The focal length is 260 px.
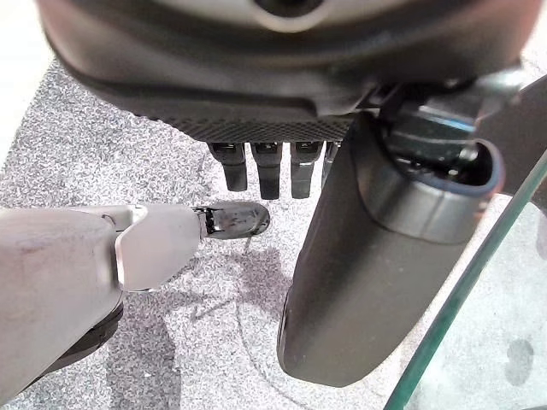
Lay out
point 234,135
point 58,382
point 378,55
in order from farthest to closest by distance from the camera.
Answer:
point 58,382, point 234,135, point 378,55

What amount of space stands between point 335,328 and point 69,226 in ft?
0.397

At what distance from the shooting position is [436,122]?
0.052m

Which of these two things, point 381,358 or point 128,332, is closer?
point 381,358

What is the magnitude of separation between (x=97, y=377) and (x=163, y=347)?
0.115 metres

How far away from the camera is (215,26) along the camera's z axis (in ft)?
0.135

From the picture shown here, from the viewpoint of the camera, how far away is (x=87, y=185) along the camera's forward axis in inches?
18.25

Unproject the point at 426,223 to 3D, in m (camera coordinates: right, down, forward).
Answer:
(0.028, 0.001, 0.051)

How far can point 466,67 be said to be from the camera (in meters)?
0.046

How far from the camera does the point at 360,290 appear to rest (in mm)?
64

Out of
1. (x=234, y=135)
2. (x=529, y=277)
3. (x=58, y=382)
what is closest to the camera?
(x=234, y=135)

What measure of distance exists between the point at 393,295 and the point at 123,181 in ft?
1.730

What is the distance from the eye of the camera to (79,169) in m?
0.463

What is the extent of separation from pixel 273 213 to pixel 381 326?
449 mm

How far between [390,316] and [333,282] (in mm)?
19

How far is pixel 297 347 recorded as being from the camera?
84mm

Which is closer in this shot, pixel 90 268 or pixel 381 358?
pixel 381 358

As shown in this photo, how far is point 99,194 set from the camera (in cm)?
46.6

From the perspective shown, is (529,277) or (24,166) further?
(529,277)

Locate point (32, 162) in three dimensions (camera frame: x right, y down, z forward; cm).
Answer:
(-44.6, -9.4, 45.2)

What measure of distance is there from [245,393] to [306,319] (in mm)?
499

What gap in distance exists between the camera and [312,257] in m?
0.072

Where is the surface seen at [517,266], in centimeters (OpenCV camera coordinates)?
(53.4, 11.5, 59.5)
